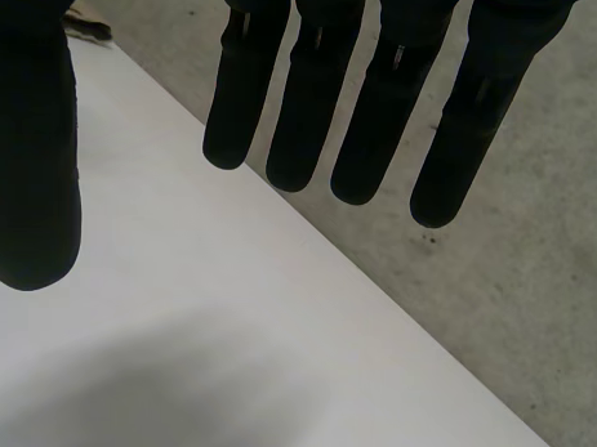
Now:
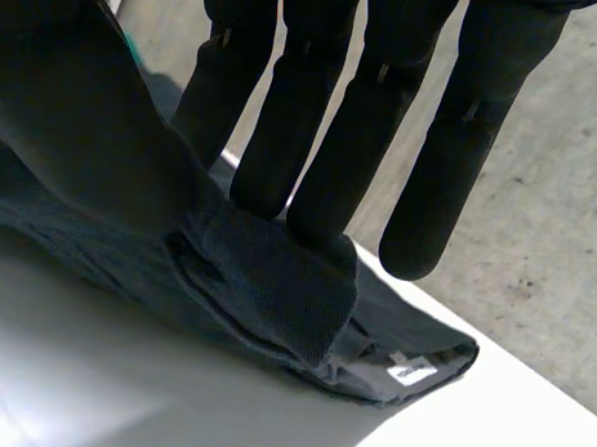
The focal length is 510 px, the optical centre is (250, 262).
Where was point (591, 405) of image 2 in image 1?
[475, 369]
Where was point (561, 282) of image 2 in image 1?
[463, 241]
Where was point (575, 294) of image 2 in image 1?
[475, 254]
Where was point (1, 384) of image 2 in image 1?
out of view
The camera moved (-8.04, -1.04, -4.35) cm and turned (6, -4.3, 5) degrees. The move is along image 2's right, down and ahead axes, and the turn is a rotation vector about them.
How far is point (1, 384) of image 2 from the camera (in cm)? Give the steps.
Match in image 1: out of view, so can't triangulate
Depth by eye ≈ 20.8 cm
